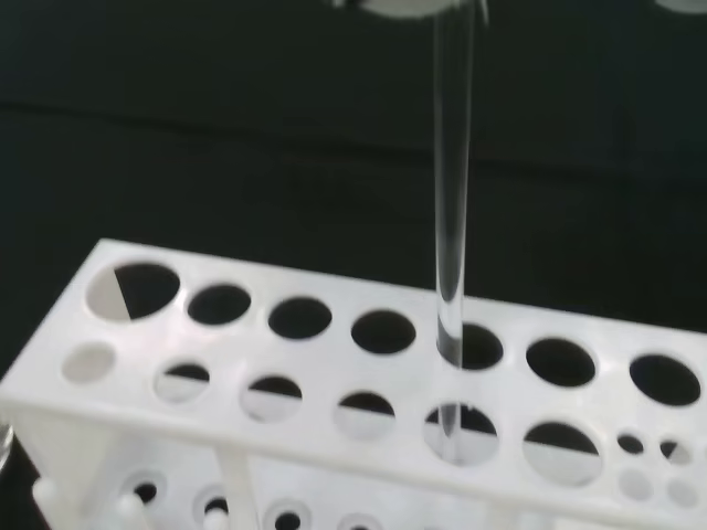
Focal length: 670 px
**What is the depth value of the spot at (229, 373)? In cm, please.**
Depth: 20.8 cm.

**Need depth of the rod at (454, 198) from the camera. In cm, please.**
Estimated at 17.0 cm.

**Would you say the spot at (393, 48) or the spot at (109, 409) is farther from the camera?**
It would be the spot at (393, 48).

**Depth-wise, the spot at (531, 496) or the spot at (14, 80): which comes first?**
The closer one is the spot at (531, 496).

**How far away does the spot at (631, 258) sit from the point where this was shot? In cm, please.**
About 37.0 cm.

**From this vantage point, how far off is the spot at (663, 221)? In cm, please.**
The spot at (663, 221) sits about 39.2 cm away.

